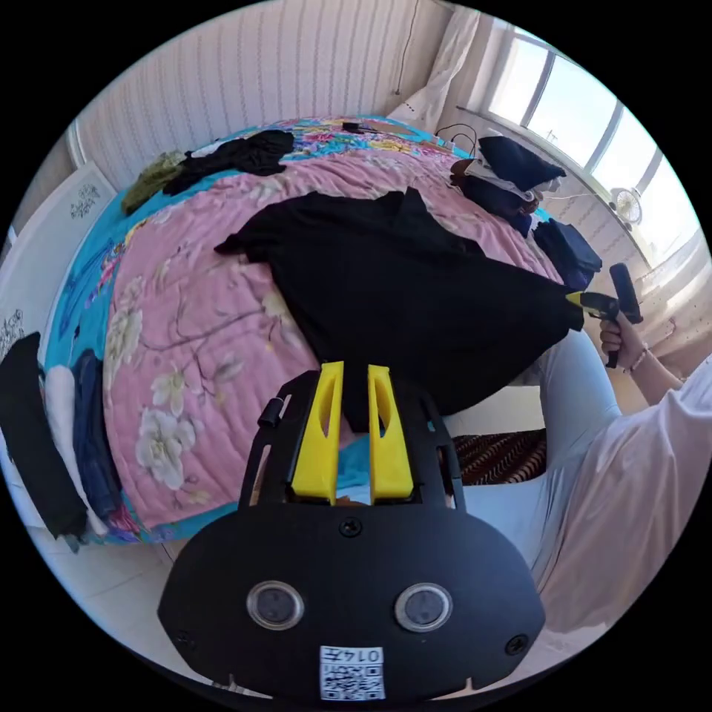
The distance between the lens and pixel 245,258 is 305 millimeters.
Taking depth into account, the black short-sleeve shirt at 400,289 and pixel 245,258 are 270 millimeters apart.
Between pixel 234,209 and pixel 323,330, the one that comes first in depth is pixel 323,330.
